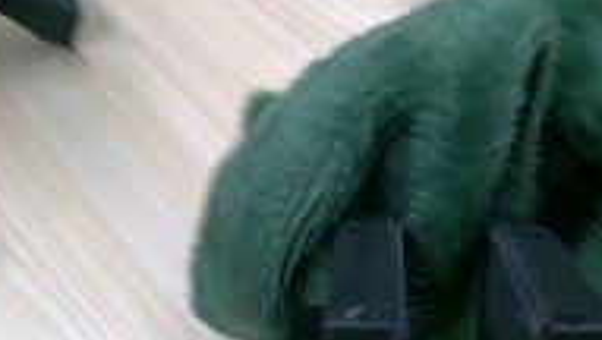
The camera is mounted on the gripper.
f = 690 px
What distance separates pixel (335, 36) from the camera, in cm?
22.4cm
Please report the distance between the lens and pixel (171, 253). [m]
0.191m
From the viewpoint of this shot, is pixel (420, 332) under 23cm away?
yes
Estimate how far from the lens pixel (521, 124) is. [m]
0.099m
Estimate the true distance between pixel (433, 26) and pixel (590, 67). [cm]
5.5cm
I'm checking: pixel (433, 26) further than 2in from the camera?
yes
